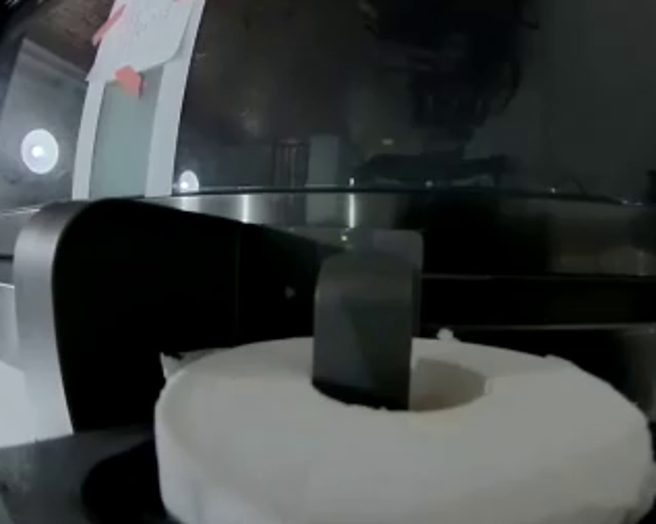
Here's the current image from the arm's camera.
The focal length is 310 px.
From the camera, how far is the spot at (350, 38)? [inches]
14.0
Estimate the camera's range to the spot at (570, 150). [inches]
11.1
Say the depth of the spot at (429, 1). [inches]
12.8
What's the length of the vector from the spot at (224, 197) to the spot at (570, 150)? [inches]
16.9
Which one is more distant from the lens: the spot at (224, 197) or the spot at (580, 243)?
spot at (224, 197)
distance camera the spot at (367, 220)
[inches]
13.7
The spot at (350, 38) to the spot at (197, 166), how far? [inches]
10.5
